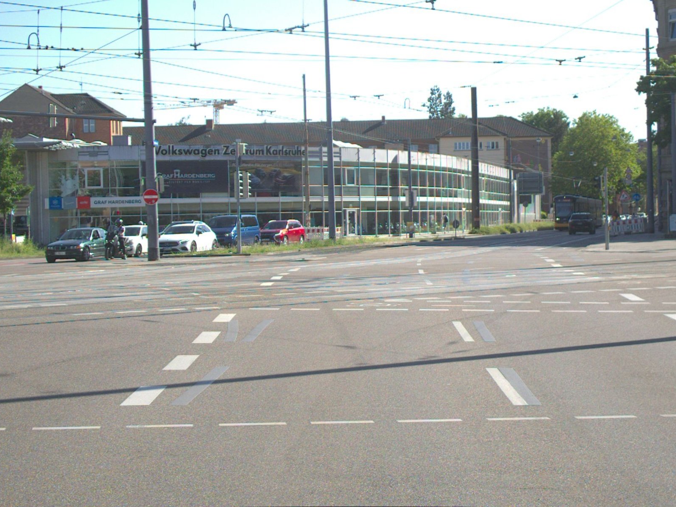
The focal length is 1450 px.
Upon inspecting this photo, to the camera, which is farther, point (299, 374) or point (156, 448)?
point (299, 374)

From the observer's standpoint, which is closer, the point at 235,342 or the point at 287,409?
the point at 287,409

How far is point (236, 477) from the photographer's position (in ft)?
29.0

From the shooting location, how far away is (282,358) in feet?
53.8

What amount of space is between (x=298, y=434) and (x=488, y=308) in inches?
516

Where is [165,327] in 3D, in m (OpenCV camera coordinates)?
(-2.39, 1.02, 20.09)

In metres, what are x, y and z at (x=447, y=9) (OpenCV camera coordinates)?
(2.16, -4.79, 28.53)

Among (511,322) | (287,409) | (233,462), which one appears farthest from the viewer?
(511,322)

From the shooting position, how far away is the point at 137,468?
9250 mm

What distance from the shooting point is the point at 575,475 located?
896 cm

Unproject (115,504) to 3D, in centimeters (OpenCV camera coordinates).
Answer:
(-123, 138, 801)

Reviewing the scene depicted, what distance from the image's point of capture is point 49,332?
64.0 ft

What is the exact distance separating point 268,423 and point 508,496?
11.2 ft

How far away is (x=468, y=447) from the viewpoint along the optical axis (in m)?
10.1

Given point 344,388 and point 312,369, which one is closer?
point 344,388

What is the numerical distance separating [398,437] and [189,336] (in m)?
8.76

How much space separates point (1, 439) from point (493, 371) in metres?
6.00

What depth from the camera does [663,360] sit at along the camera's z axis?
16076mm

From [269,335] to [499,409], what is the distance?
23.8 feet

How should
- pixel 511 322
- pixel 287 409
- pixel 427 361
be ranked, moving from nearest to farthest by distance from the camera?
1. pixel 287 409
2. pixel 427 361
3. pixel 511 322

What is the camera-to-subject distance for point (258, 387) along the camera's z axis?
13.7 meters

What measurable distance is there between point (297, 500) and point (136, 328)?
12303 millimetres

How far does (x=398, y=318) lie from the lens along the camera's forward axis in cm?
2171
